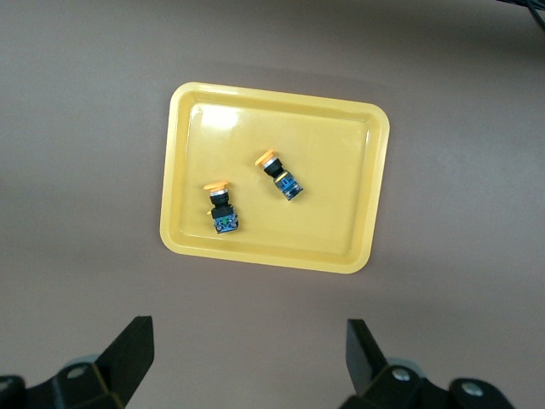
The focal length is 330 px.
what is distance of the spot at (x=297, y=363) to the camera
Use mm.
571 mm
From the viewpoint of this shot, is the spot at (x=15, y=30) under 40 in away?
yes
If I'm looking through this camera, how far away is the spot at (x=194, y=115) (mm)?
525 mm
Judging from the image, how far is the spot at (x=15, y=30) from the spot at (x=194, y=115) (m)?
0.307 m
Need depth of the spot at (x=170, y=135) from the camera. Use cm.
50.6 cm
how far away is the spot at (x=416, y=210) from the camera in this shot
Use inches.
21.2 in
